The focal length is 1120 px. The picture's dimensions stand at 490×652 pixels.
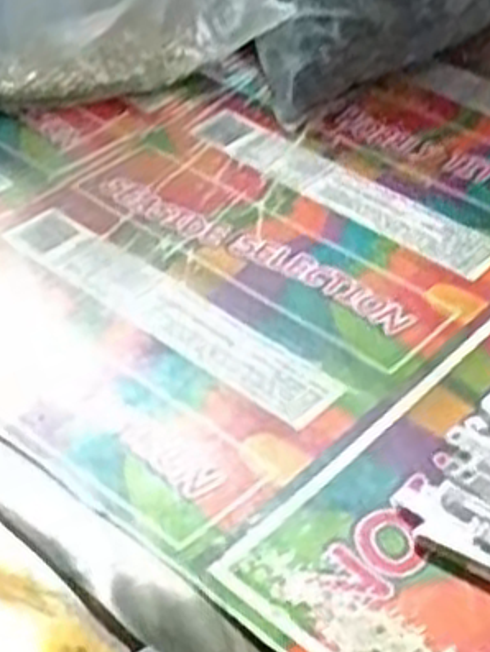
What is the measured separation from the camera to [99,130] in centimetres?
50.9

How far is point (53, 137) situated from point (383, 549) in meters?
0.26

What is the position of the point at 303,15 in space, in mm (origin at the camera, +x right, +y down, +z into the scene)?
(27, -143, 521)

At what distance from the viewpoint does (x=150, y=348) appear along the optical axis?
407 mm

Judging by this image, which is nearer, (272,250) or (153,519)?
(153,519)

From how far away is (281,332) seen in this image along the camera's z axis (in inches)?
16.70

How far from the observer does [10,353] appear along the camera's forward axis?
0.40 m

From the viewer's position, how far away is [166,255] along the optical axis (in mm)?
448

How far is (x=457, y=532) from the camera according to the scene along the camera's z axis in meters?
0.35

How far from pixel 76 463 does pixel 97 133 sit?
7.78 inches

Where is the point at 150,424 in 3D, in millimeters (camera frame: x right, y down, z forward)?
(-32, 34, 379)

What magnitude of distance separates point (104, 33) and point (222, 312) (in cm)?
16.8

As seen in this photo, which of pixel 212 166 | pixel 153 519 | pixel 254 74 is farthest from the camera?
pixel 254 74

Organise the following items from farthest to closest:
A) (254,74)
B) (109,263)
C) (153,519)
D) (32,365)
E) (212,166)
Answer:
(254,74)
(212,166)
(109,263)
(32,365)
(153,519)

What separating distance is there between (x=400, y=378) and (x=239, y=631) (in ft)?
0.41

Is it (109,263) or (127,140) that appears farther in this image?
(127,140)

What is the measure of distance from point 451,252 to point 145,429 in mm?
163

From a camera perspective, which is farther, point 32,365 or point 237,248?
point 237,248

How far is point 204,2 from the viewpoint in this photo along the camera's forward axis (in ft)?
1.74

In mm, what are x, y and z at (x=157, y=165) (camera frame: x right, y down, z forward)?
(-39, -71, 494)

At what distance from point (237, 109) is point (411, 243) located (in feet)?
0.42

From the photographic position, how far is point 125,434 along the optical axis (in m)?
0.37

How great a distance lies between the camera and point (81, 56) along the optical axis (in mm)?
519
